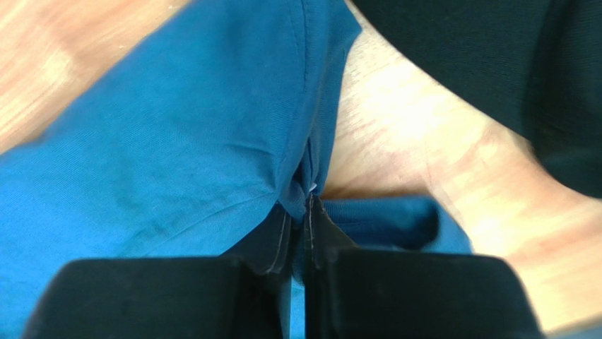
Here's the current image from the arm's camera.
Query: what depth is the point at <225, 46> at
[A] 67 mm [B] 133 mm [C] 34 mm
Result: [B] 133 mm
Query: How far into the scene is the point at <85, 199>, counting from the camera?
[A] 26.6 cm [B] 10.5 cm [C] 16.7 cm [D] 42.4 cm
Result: [C] 16.7 cm
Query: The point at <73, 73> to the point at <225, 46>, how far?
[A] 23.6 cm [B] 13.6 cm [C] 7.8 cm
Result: [C] 7.8 cm
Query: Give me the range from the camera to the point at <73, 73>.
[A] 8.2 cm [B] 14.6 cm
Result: [B] 14.6 cm
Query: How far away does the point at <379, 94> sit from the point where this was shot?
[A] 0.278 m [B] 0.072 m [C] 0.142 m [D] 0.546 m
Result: [C] 0.142 m
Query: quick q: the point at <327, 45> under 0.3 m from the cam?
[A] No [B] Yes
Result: [B] Yes
